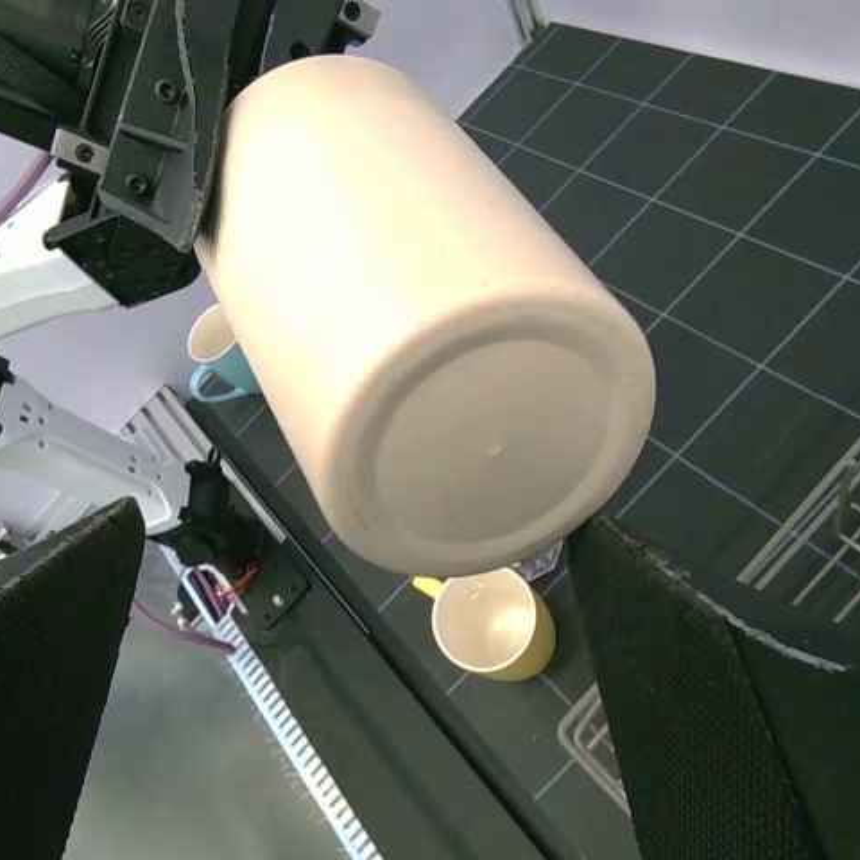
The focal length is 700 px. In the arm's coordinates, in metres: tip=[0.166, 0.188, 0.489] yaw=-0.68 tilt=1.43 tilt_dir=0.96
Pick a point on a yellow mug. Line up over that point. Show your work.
Yellow mug: at (493, 626)
Where the gripper would land: (658, 752)
Offset right in the picture ≈ -0.094 m
Offset up in the picture ≈ 0.086 m
Picture right, in the arm's axes = (cos(yaw), sin(yaw)) = (cos(-0.68), sin(-0.68)) = (0.778, -0.629)
Picture up, in the arm's axes = (-sin(yaw), cos(yaw)) = (0.629, 0.778)
Move = offset right × picture right + offset up × picture up = -0.094 × (0.778, -0.629) + 0.086 × (0.629, 0.778) = (-0.019, 0.126) m
Goal = tip + move = (0.166, 0.188) + (-0.019, 0.126) = (0.147, 0.314) m
Distance to move = √((-0.019)² + 0.126²) = 0.127 m
Lined up before moving (within 0.02 m)? 0.127 ≥ 0.02, so no
